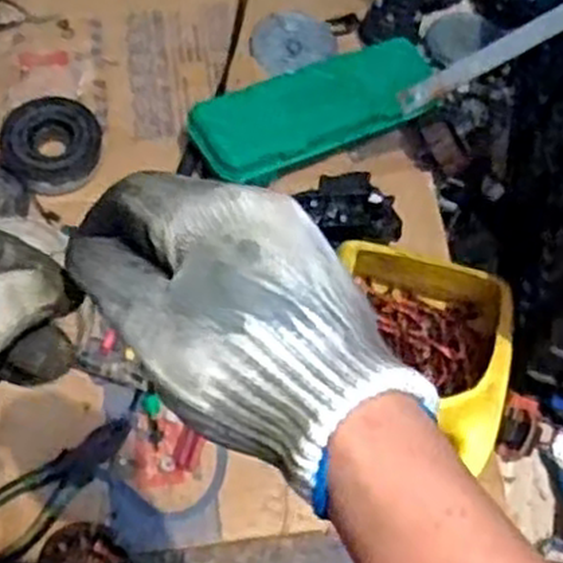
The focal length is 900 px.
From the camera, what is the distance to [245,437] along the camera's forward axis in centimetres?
28.6

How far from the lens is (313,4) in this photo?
1113mm

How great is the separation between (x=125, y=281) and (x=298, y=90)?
2.218ft

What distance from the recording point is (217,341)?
0.28 metres

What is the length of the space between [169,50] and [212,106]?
0.15 metres

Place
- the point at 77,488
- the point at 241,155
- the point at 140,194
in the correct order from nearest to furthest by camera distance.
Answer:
1. the point at 140,194
2. the point at 77,488
3. the point at 241,155

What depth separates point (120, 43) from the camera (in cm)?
105.3

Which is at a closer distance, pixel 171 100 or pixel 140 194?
pixel 140 194

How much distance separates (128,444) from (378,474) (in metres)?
0.58

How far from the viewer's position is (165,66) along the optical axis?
1039 millimetres

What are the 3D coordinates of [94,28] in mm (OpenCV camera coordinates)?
(-223, -302, 1063)

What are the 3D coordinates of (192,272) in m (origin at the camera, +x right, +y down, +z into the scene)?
(-0.029, -0.003, 0.294)

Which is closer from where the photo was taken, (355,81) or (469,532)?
(469,532)

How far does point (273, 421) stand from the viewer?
28.1cm

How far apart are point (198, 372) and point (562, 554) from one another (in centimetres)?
65.6

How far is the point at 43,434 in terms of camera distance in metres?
0.82

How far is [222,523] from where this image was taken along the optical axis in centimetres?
81.2

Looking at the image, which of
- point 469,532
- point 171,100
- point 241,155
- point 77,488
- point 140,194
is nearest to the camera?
point 469,532

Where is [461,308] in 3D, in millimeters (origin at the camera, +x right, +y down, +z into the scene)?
(177, 26, 891)

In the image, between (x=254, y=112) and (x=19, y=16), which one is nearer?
(x=254, y=112)

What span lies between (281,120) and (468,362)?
311 millimetres

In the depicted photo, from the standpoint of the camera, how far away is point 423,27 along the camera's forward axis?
111.9 centimetres

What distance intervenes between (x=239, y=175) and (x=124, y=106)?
7.61 inches
